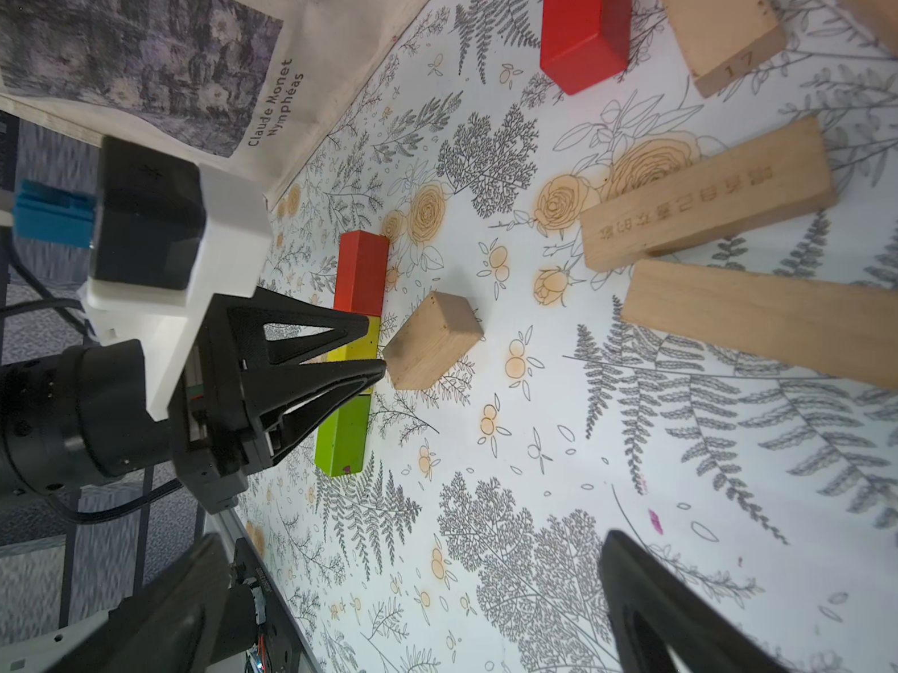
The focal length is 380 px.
EE-frame delta to the red block at pixel (x=587, y=17)	Right: 7.4 centimeters; up: 12.8 centimeters; forward: 14.0 centimeters.
the plain wood block at pixel (x=439, y=333) horizontal offset from tool tip	Right: 1.6 centimeters.
the plain wooden block at pixel (x=848, y=330) axial distance ahead of gripper	3.7 centimeters.
the plain wood block at pixel (x=439, y=333) distance to camera	21.7 centimeters.
finger alignment to the plain wooden block at pixel (x=848, y=330)	Right: 12.5 centimeters; up: 4.0 centimeters.
